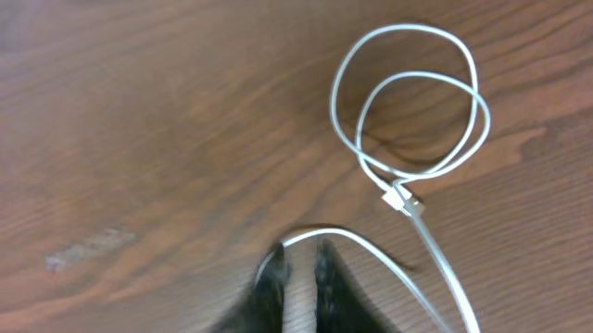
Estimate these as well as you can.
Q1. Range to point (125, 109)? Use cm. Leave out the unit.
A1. 25.3

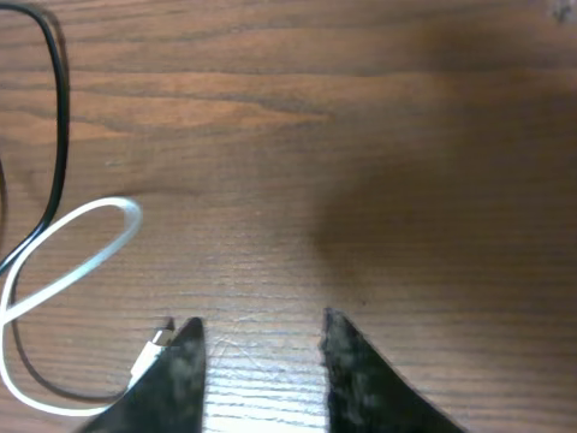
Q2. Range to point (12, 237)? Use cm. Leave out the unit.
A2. 19.7

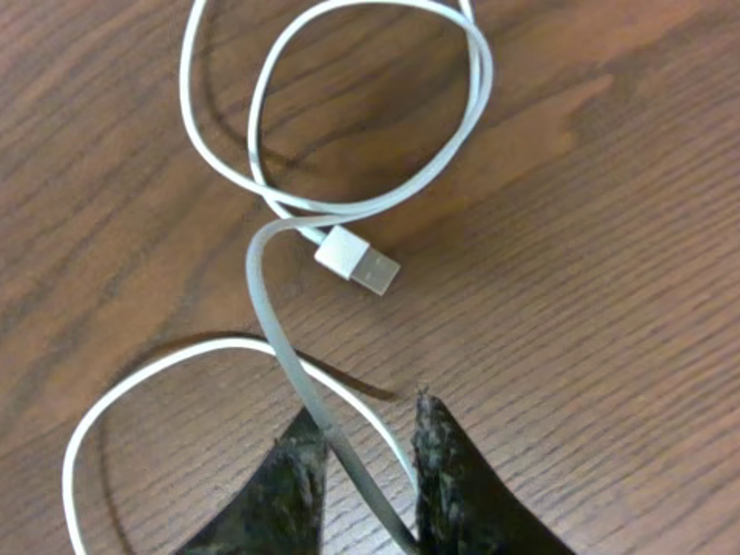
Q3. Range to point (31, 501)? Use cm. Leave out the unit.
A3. 17.0

